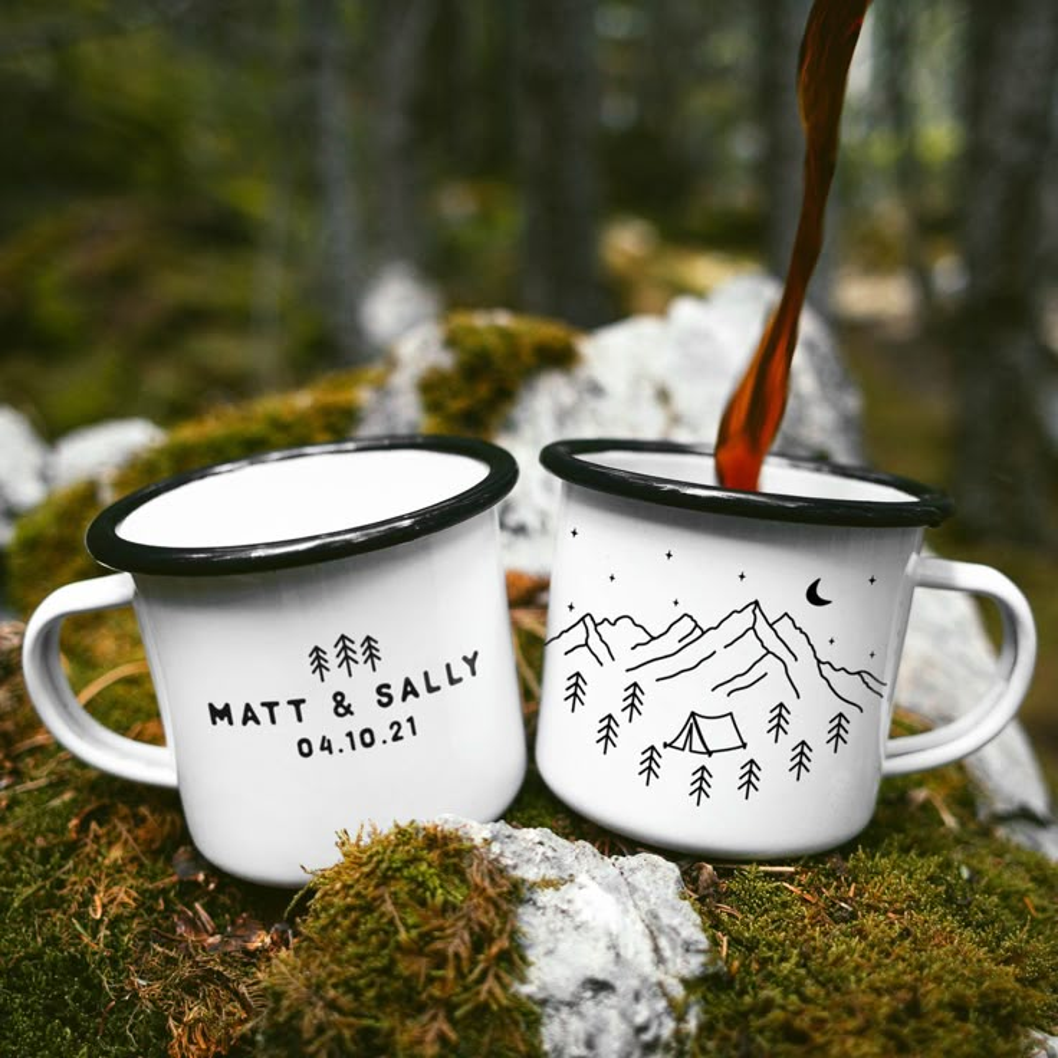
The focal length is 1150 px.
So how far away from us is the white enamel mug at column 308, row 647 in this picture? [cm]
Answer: 23.0 cm
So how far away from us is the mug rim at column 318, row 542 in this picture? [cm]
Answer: 22.2 cm
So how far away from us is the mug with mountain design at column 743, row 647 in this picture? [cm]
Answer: 23.3 cm
